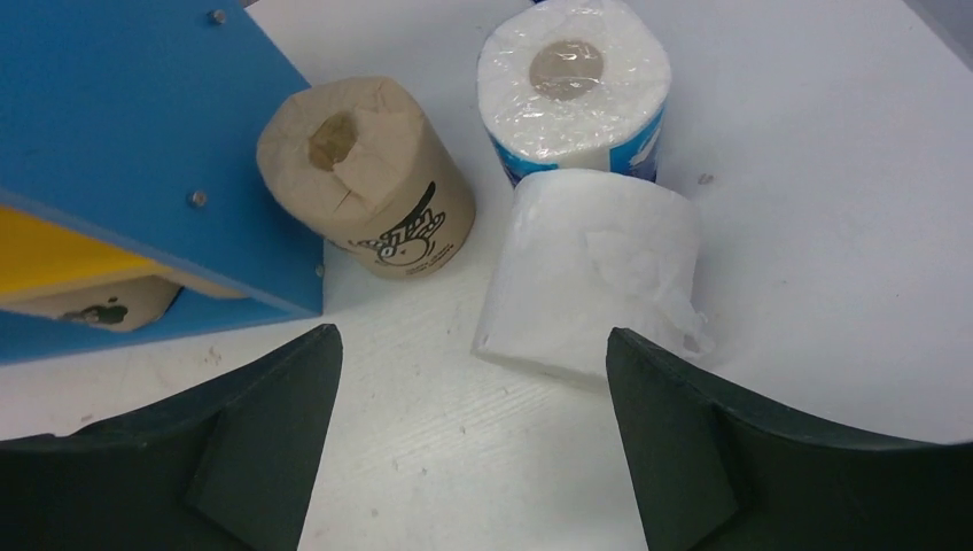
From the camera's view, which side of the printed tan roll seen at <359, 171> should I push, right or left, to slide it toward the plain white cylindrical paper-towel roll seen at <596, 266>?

left

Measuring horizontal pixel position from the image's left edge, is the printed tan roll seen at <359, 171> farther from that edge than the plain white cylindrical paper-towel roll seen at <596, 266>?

no

